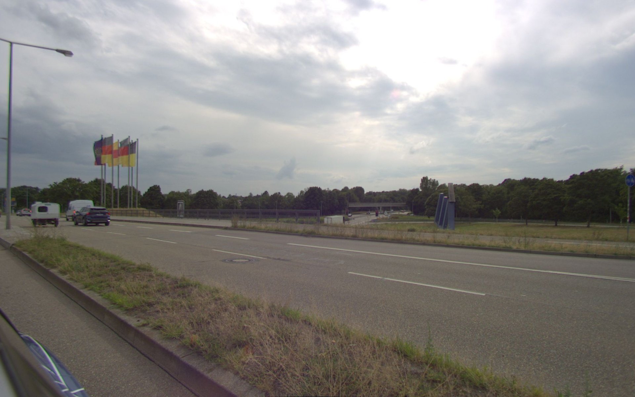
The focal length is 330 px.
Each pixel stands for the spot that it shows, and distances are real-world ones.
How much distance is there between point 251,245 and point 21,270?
765 centimetres

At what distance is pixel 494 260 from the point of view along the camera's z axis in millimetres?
10592

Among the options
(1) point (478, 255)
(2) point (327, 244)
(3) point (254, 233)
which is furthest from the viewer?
(3) point (254, 233)

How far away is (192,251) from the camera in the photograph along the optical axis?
11733 mm

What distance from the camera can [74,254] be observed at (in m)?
8.32

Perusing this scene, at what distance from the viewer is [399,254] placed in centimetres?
1184

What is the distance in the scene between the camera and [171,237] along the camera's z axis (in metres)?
18.0

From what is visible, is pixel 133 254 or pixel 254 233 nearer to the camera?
pixel 133 254

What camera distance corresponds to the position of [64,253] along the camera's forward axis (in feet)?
28.4

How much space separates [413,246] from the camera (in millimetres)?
14730

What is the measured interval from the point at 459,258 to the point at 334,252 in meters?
4.23

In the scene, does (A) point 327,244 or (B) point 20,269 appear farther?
(A) point 327,244

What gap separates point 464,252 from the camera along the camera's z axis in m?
12.8

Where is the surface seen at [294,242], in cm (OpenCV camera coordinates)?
(-89, 214, 1620)

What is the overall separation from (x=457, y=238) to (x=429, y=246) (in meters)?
1.46

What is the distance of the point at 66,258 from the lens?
7.60m

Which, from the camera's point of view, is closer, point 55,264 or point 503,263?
point 55,264

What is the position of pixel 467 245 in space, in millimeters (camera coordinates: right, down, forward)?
(6576, 2001, 14046)

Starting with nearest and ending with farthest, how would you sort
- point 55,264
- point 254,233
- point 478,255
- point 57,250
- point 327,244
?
point 55,264 < point 57,250 < point 478,255 < point 327,244 < point 254,233

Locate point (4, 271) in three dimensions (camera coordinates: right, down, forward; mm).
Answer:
(-7144, 1676, 7642)

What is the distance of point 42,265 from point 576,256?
1645 cm

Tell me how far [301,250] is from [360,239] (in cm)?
516

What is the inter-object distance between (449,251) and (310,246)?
18.4ft
